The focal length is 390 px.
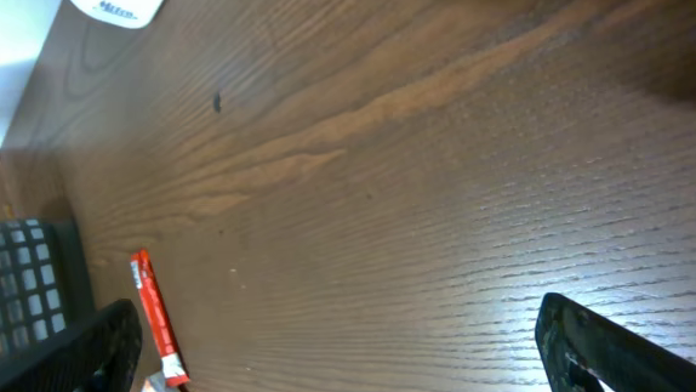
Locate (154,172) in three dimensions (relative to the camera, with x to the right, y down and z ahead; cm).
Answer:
(-20.4, -2.4, 40.4)

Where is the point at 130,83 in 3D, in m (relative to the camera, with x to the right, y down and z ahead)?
(-0.233, -0.121, 0.407)

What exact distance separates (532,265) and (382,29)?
0.145 m

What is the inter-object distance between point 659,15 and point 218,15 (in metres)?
0.274

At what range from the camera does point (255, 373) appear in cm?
34.9

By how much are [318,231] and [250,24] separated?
6.19 inches

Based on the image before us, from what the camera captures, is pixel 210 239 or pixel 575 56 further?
pixel 210 239

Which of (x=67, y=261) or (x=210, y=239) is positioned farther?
(x=67, y=261)

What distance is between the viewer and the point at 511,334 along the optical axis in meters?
0.202

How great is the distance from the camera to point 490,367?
0.694 feet

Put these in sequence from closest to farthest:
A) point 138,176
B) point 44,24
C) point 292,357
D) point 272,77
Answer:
point 272,77
point 292,357
point 138,176
point 44,24

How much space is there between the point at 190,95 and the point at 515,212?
11.12 inches

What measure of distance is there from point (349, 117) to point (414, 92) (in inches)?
1.78

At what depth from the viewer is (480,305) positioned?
209 millimetres

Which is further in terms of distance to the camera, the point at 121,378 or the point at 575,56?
the point at 575,56

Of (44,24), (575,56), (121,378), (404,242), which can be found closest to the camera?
(121,378)

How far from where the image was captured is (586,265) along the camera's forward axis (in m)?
0.176

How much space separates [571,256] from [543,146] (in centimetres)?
5.1

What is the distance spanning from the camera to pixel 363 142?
23.7cm

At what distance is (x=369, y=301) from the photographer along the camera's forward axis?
0.836 ft

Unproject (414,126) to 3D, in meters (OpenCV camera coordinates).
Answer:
(0.036, -0.038, 0.215)

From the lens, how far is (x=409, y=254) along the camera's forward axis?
0.231m

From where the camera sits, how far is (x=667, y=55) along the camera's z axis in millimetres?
148
